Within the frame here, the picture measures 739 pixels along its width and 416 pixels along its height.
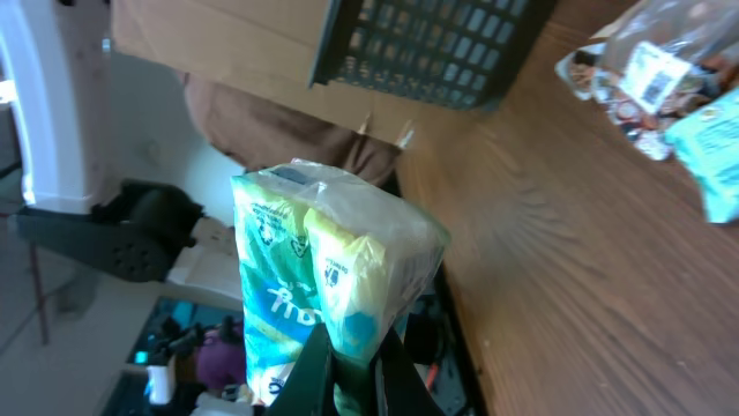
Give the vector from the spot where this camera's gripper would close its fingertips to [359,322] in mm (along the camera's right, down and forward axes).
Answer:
(-1, -10, -16)

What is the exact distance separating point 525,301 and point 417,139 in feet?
1.744

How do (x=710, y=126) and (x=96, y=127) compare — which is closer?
(x=710, y=126)

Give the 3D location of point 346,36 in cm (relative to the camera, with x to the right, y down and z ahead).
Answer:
(-2.4, -21.1, 46.5)

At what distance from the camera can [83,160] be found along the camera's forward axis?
314 millimetres

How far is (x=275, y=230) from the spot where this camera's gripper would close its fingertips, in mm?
37

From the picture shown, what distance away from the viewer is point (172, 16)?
691 mm

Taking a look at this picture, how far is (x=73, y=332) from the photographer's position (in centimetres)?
362.4

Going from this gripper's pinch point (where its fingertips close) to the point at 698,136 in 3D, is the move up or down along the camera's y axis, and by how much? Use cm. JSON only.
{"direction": "up", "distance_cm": 8.1}

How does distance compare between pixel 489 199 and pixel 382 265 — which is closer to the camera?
pixel 382 265

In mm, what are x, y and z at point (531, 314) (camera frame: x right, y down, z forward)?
(170, 111, 382)

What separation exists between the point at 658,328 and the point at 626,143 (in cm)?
16.1

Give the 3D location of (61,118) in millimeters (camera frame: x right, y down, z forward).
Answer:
(-242, -70, 295)

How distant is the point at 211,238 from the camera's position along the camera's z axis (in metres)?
0.385

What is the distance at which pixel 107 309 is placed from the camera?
3.874m

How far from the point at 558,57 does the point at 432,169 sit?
313 mm

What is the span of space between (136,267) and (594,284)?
418 millimetres

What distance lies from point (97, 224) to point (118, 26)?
1.815ft

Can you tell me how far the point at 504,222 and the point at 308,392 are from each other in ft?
1.467

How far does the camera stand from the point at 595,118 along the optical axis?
1.227ft

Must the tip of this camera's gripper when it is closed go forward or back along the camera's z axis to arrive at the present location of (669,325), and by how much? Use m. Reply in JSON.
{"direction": "forward", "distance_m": 0.164}

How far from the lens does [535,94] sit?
0.482 m

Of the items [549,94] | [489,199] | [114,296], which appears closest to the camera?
[549,94]

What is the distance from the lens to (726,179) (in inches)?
8.91

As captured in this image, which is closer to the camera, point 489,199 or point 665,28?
point 665,28

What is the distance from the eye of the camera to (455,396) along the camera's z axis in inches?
16.91

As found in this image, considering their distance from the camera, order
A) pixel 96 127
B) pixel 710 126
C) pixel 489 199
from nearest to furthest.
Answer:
1. pixel 710 126
2. pixel 96 127
3. pixel 489 199
